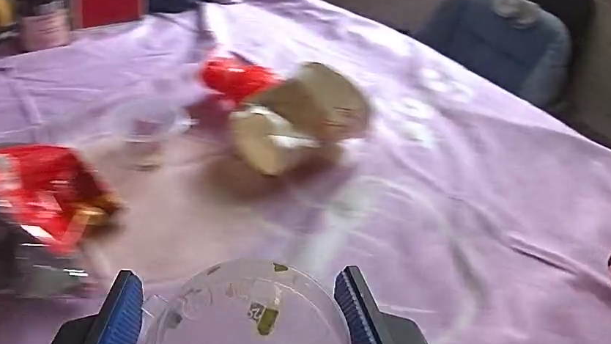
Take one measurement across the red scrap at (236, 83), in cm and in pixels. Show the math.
Real size ≈ 4.1 cm
Edges: (228, 105), (245, 61)
Size in the image = sqrt((245 - 228)^2 + (105 - 61)^2) = 47 px
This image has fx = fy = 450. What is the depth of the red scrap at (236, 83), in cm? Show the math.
Depth = focal length * real size / size in the image = 450 * 4.1 / 47 = 39.3 cm
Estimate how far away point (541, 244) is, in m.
0.262
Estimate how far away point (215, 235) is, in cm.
26.2
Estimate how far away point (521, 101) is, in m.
0.446
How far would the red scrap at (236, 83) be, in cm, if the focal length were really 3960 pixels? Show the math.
Depth = focal length * real size / size in the image = 3960 * 4.1 / 47 = 345.4 cm
